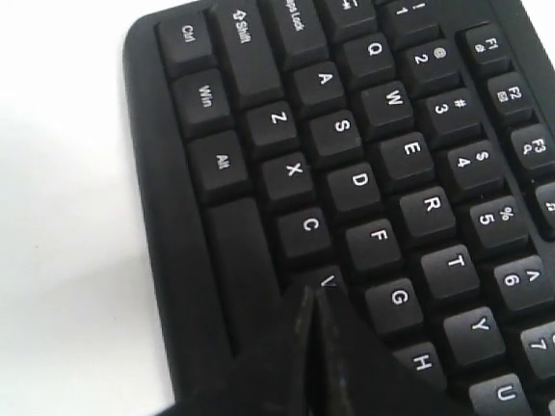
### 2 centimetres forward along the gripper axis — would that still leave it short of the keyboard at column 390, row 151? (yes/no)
Yes.

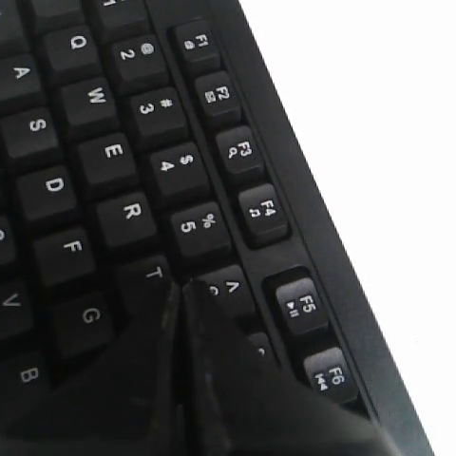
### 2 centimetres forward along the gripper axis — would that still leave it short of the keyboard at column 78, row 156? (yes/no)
Yes.

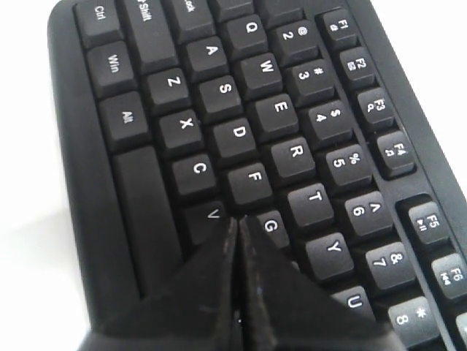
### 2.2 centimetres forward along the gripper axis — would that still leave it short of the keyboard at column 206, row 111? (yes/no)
Yes.

